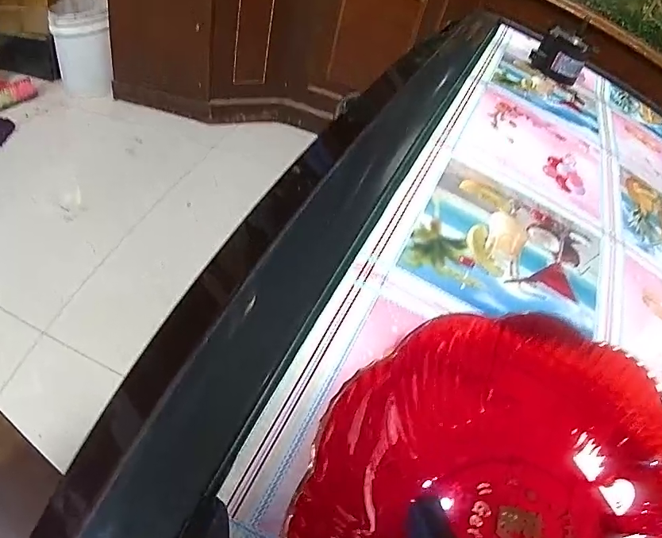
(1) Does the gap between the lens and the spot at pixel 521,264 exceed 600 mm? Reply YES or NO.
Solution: NO
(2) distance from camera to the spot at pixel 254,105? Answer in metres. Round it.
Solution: approximately 1.56 m
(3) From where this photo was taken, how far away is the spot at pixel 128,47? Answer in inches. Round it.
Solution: approximately 56 in
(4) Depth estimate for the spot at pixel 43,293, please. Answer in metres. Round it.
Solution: approximately 1.05 m
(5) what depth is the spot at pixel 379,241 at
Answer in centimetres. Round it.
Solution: approximately 27 cm
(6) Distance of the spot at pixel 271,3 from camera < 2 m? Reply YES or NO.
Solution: YES
